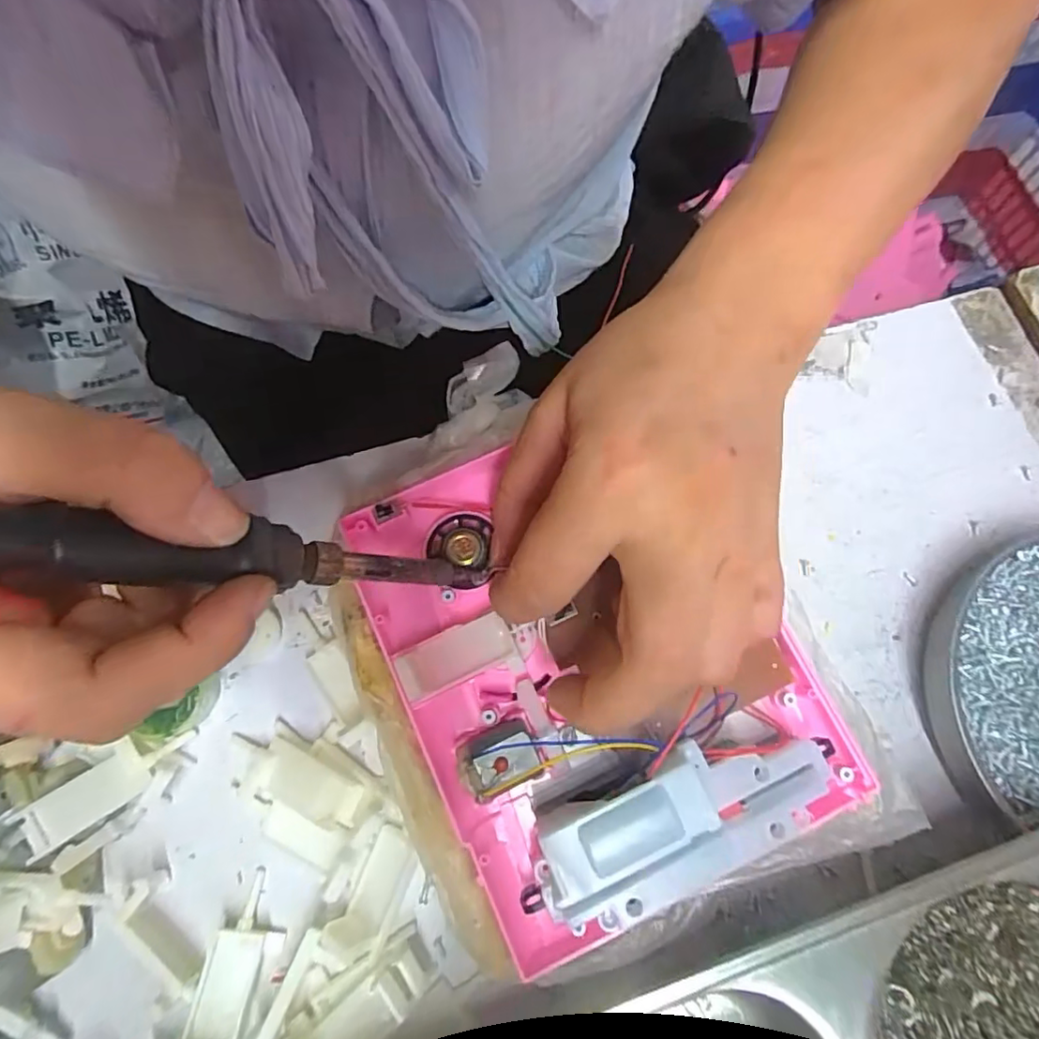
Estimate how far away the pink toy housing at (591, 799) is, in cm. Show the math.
Edges: (483, 454), (703, 895)
Real size ≈ 17.0 cm
Size in the image = sqrt((703 - 483)^2 + (895 - 454)^2) = 493 px
Focal length ≈ 570 px
Distance from the camera = focal length * real size / size in the image = 570 * 17.0 / 493 = 19.7 cm
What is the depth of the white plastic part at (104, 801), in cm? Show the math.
Edges: (8, 846), (192, 732)
Real size ≈ 8.1 cm
Size in the image = sqrt((192 - 8)^2 + (846 - 732)^2) = 216 px
Distance from the camera = focal length * real size / size in the image = 570 * 8.1 / 216 = 21.4 cm
